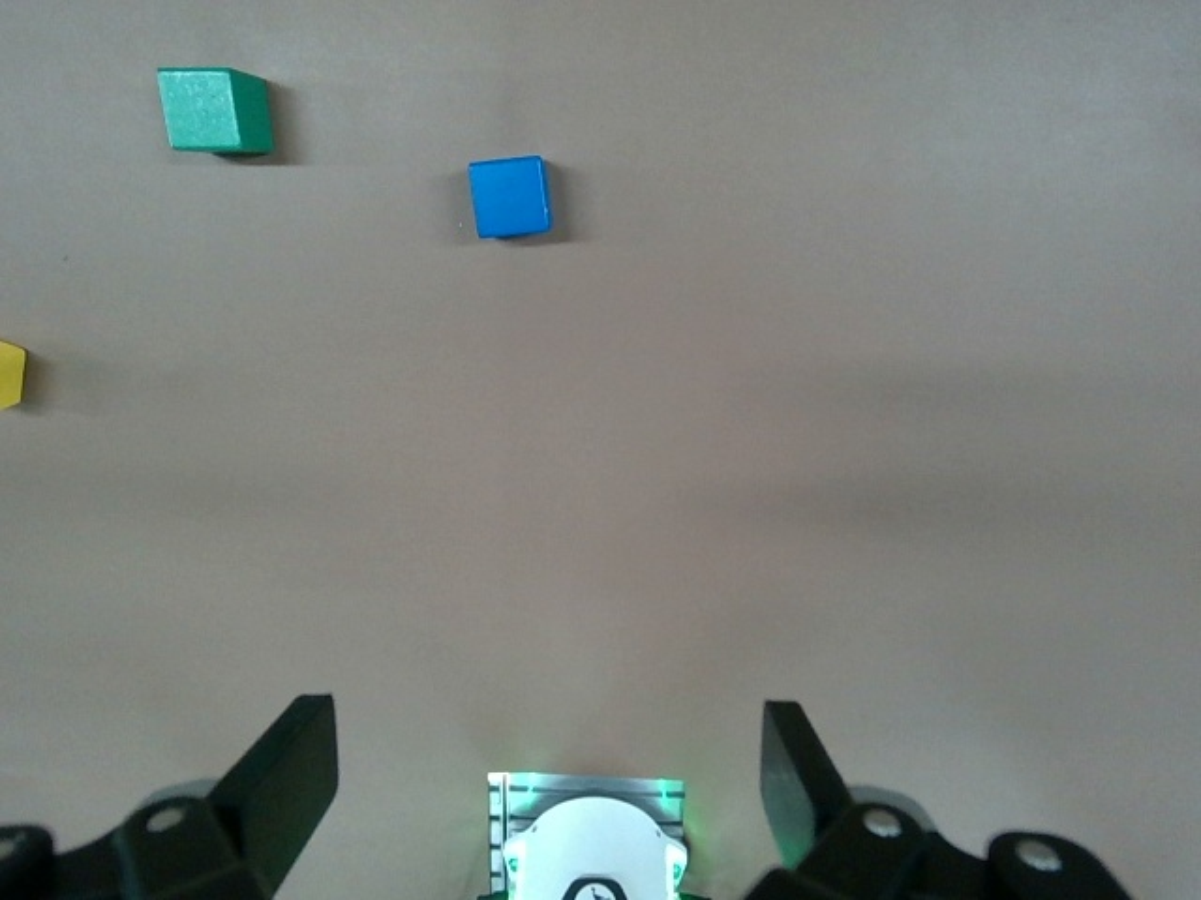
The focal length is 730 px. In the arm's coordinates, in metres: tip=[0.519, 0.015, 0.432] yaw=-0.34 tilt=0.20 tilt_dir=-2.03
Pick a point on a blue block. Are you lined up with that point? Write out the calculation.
Blue block: at (511, 192)
Where the gripper would land: (598, 358)
Offset right in the image ≈ -0.056 m
Offset up in the image ≈ 0.123 m
Image right, in the arm's axes = (cos(yaw), sin(yaw)) = (cos(-0.34), sin(-0.34)) = (0.943, -0.333)
Image up, in the arm's axes = (-sin(yaw), cos(yaw)) = (0.333, 0.943)
Move = offset right · image right + offset up · image up = -0.056 · (0.943, -0.333) + 0.123 · (0.333, 0.943) = (-0.012, 0.135) m
Goal = tip + move = (0.519, 0.015) + (-0.012, 0.135) = (0.507, 0.150) m
Length of the move = √((-0.012)² + 0.135²) = 0.136 m
Lined up (within 0.02 m)? 0.136 ≥ 0.02, so no
